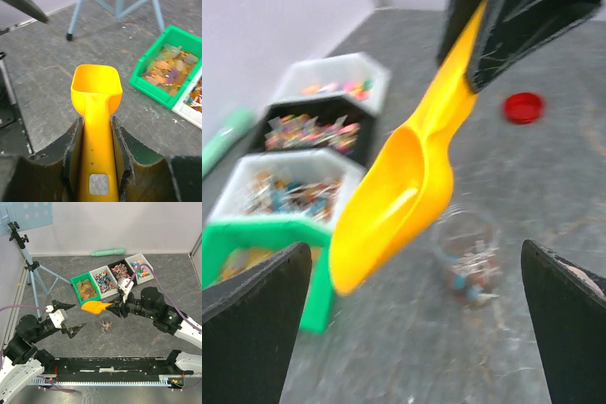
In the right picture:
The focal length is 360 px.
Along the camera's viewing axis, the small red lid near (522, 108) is 0.574 metres out.
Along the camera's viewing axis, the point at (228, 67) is 0.697 metres out.
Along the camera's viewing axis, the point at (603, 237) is 0.420 metres out.
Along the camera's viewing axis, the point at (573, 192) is 0.467 metres out.
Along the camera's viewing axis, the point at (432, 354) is 0.392 metres out.
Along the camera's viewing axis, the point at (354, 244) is 0.251 metres out.
